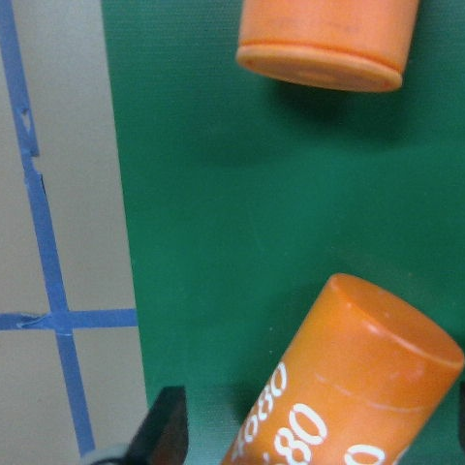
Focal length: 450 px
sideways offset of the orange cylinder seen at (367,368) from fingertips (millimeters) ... right by 9
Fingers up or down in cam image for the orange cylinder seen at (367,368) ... up
